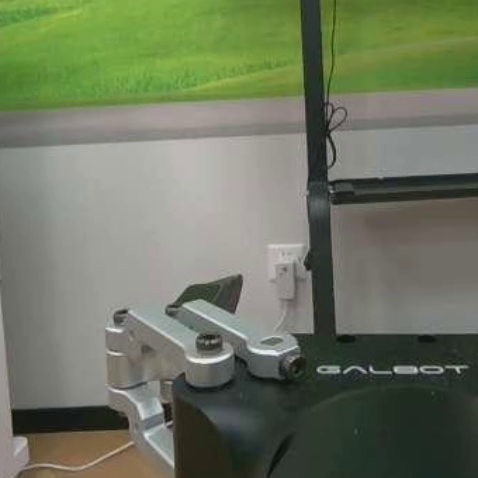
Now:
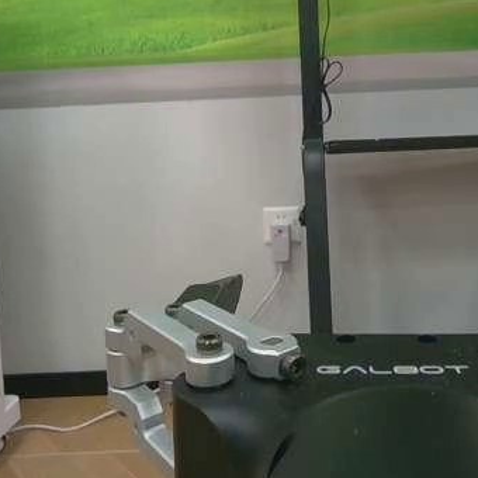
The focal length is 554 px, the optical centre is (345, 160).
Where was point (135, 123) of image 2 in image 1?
[140, 161]
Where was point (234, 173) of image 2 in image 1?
[238, 211]
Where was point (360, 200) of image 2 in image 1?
[364, 237]
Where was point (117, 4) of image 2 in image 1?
[121, 43]
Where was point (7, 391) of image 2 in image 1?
[16, 427]
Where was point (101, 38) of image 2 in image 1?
[106, 77]
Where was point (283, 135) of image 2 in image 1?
[287, 173]
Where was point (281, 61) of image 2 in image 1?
[286, 99]
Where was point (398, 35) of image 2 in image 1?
[402, 73]
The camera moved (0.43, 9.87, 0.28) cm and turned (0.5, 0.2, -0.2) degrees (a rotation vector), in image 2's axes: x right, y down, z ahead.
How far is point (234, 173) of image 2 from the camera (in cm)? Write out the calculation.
In image 1: (238, 211)
Lens distortion: small
Without the rotation = (238, 211) rotated by (-0.5, -0.2, 0.2) degrees = (236, 216)
Disparity in y = 216 − 173 = 43 px
Pixels from centre = 216 − 160 = 56 px
Depth = (focal length × move down − pixels from centre × move ahead) / disparity = (554 × 9.87 − 56 × 0.28) / 43 = (5467.98 − 15.68) / 43 = 5452.3 / 43 = 126.8 cm
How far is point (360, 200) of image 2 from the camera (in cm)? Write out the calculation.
In image 1: (364, 237)
Lens distortion: small
Without the rotation = (364, 237) rotated by (-0.5, -0.2, 0.2) degrees = (362, 242)
Disparity in y = 242 − 200 = 42 px
Pixels from centre = 242 − 160 = 82 px
Depth = (focal length × move down − pixels from centre × move ahead) / disparity = (554 × 9.87 − 82 × 0.28) / 42 = (5467.98 − 22.96) / 42 = 5445.02 / 42 = 129.6 cm
